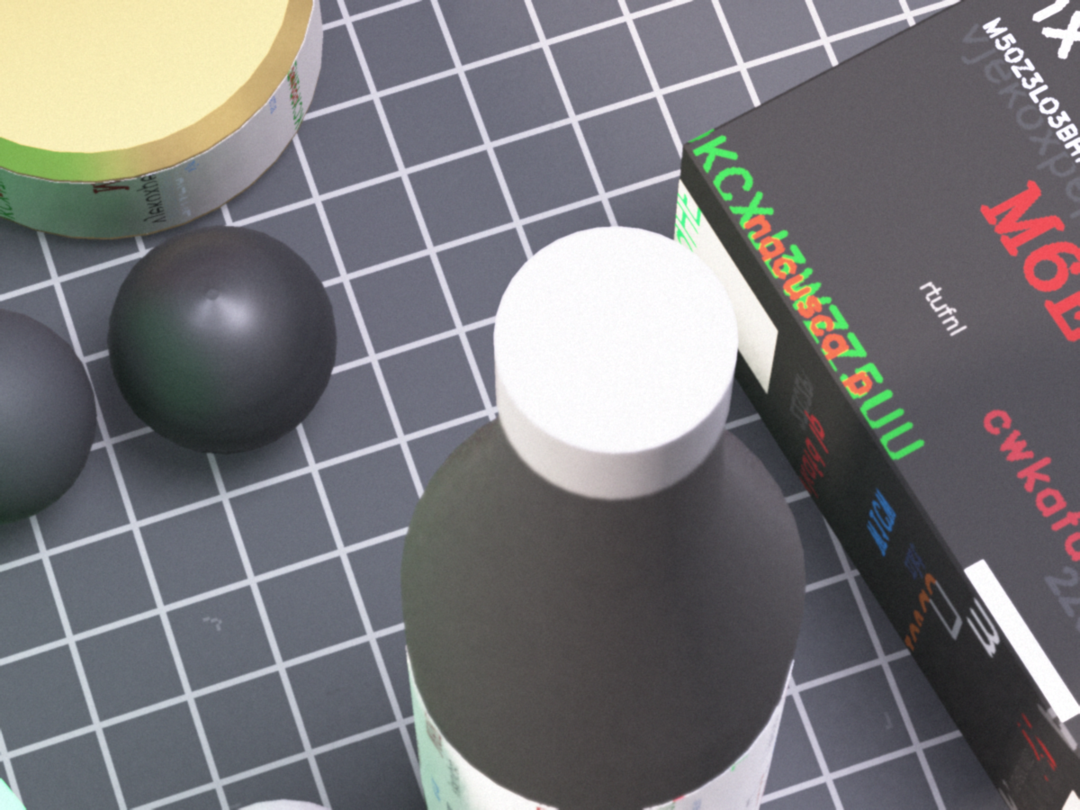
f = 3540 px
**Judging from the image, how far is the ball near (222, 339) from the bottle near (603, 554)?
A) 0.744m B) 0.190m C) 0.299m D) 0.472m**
B)

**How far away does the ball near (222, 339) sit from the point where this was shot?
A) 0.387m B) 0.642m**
B)

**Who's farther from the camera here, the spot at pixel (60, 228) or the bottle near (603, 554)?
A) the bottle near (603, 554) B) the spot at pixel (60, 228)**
B)

